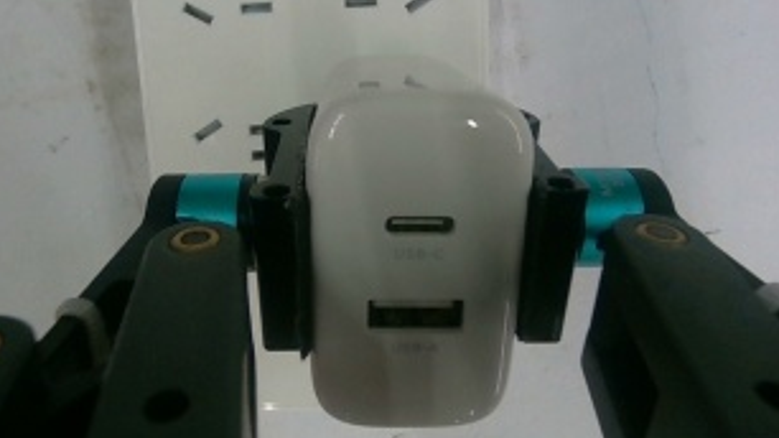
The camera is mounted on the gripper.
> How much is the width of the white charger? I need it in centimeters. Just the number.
3.3
